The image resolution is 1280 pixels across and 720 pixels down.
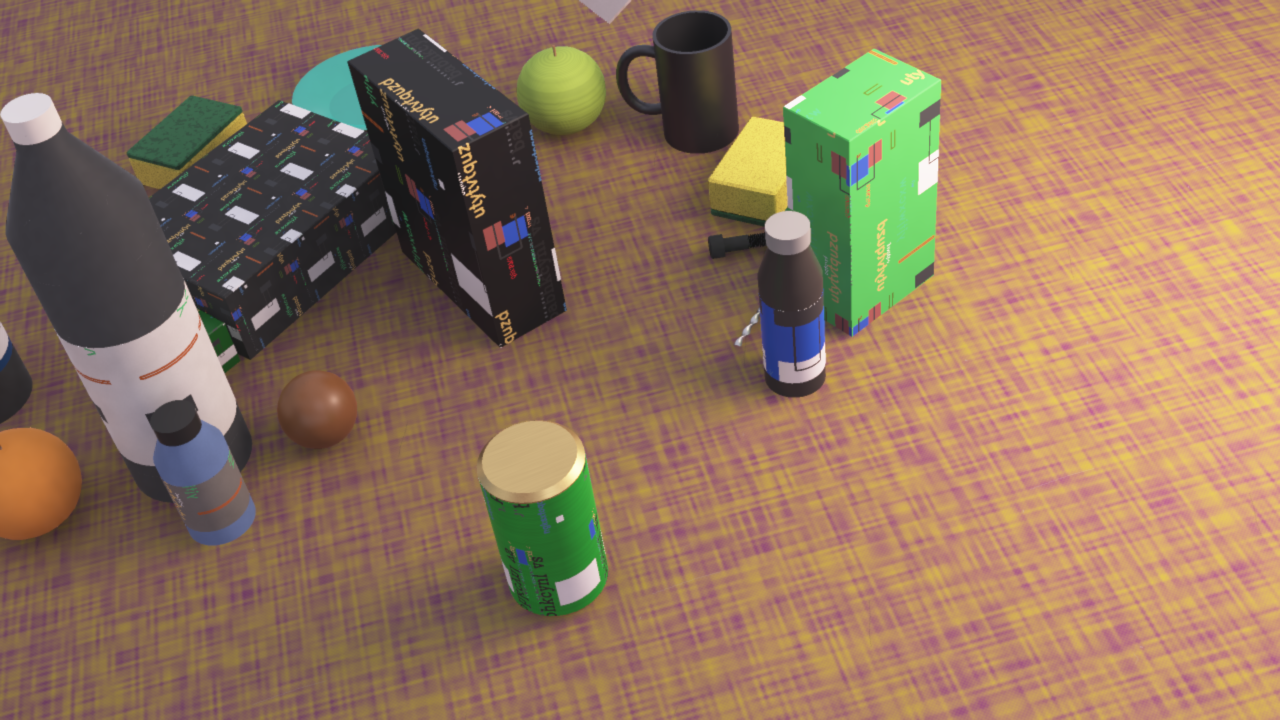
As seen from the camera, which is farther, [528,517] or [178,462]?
[178,462]

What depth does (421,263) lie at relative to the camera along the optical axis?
3.970 ft

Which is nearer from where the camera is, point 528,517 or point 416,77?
point 528,517

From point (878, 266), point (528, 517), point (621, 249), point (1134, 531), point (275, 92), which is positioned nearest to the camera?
point (528, 517)

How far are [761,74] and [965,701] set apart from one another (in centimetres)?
67.7

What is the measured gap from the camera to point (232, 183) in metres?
1.22

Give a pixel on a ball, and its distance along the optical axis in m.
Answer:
(317, 409), 1.051 m

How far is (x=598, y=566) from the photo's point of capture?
0.95 m

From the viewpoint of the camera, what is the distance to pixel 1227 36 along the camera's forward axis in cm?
133.2

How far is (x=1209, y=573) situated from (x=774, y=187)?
449 mm

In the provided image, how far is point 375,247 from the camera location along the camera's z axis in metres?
1.24

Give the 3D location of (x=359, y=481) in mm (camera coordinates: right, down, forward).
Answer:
(-200, 87, 1063)

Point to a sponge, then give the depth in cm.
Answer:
(751, 175), 120.3 cm

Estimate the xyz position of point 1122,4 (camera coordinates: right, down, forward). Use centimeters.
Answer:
(44.9, -33.1, 138.6)

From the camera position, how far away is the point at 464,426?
1.09m

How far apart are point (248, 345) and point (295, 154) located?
0.18 meters

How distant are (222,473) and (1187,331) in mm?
688

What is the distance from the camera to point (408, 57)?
110.4 centimetres

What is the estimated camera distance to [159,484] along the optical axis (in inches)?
41.52
